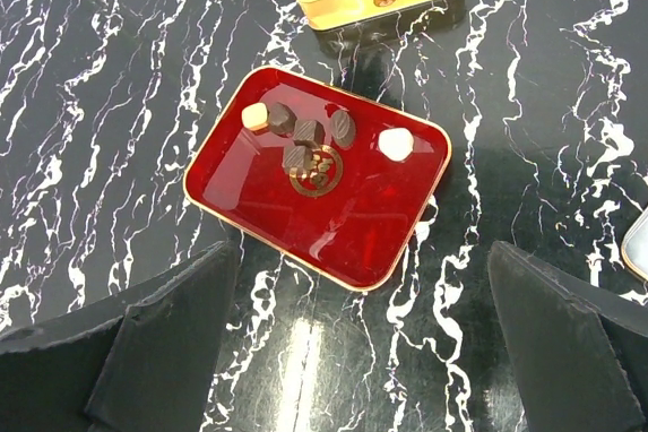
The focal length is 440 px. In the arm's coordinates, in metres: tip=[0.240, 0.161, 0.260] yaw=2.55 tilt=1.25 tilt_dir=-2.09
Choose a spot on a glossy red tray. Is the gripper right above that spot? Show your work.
Glossy red tray: at (345, 219)
Where the gripper would land: (436, 322)
Offset right in the picture ≈ -0.079 m
Offset up in the picture ≈ 0.095 m
Picture right, in the arm's axes = (cos(yaw), sin(yaw)) = (cos(2.55), sin(2.55)) = (-0.830, 0.558)
Picture up, in the arm's axes = (-sin(yaw), cos(yaw)) = (-0.558, -0.830)
Move = offset right · picture right + offset up · picture up = -0.079 · (-0.830, 0.558) + 0.095 · (-0.558, -0.830) = (0.013, -0.123) m
New position = tip + move = (0.240, 0.161) + (0.013, -0.123) = (0.253, 0.038) m
Length of the move = √(0.013² + (-0.123)²) = 0.124 m
Lined up (within 0.02 m)? 0.124 ≥ 0.02, so no
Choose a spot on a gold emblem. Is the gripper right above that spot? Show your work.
Gold emblem: at (314, 182)
Where the gripper would land: (436, 322)
Offset right in the picture ≈ -0.109 m
Offset up in the picture ≈ 0.135 m
Picture right, in the arm's axes = (cos(yaw), sin(yaw)) = (cos(2.55), sin(2.55)) = (-0.830, 0.558)
Picture up, in the arm's axes = (-sin(yaw), cos(yaw)) = (-0.558, -0.830)
Move = offset right · picture right + offset up · picture up = -0.109 · (-0.830, 0.558) + 0.135 · (-0.558, -0.830) = (0.015, -0.173) m
New position = tip + move = (0.240, 0.161) + (0.015, -0.173) = (0.255, -0.012) m
Length of the move = √(0.015² + (-0.173)²) = 0.174 m
Lined up (within 0.02 m)? 0.174 ≥ 0.02, so no
